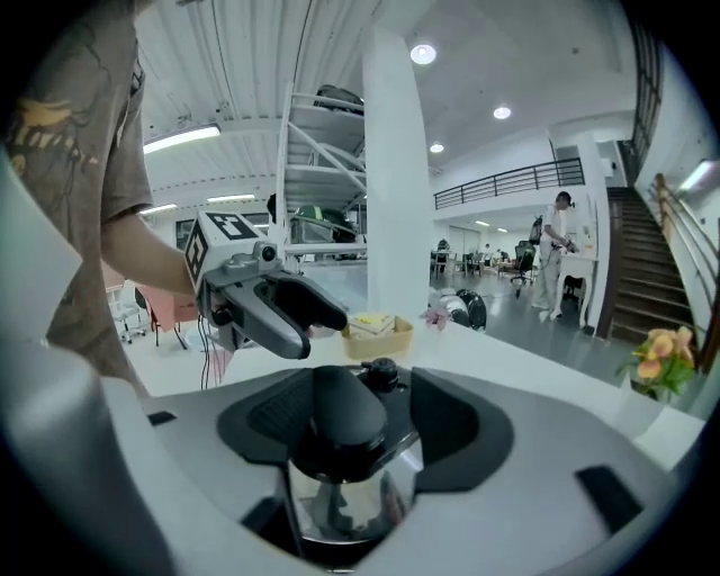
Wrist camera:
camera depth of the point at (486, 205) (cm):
479.3
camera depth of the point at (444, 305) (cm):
94.7
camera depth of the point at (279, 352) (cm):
12.3
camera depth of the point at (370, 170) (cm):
77.4
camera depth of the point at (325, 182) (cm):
96.1
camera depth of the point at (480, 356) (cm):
30.2
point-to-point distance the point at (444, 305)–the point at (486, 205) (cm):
623.8
